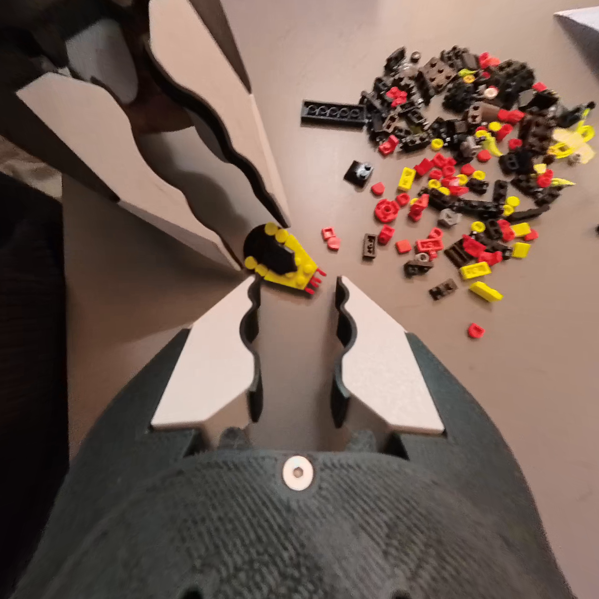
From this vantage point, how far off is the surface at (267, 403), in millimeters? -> Approx. 143mm.
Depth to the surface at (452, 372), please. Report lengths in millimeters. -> Approx. 151mm.
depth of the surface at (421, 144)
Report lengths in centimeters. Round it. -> Approx. 18cm.
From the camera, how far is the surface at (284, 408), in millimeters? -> Approx. 143mm.
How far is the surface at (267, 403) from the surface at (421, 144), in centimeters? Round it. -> Approx. 21cm.
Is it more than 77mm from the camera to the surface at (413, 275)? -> Yes.
